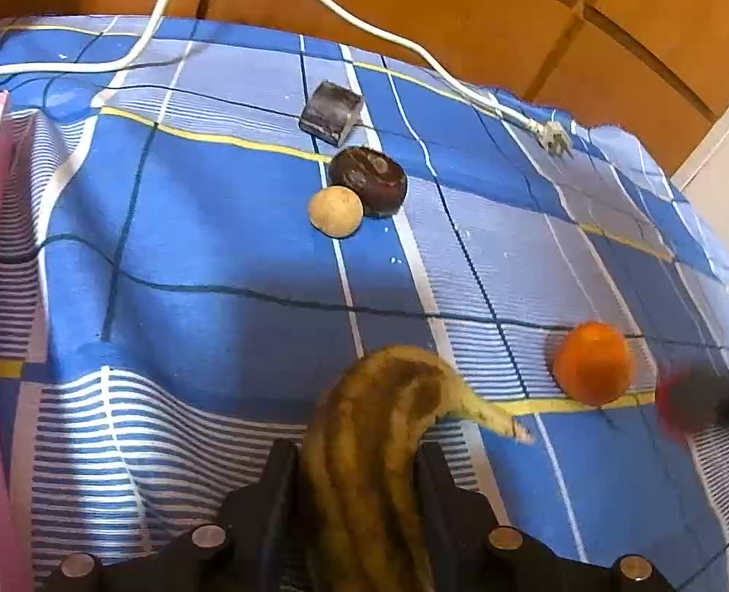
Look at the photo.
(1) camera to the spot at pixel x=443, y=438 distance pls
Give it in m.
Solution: 0.156
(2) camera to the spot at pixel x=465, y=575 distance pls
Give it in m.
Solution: 0.068
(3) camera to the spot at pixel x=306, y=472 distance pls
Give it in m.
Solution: 0.109
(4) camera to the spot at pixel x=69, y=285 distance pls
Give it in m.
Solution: 0.118
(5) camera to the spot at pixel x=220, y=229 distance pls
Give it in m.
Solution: 0.181
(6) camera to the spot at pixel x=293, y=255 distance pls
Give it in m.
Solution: 0.188
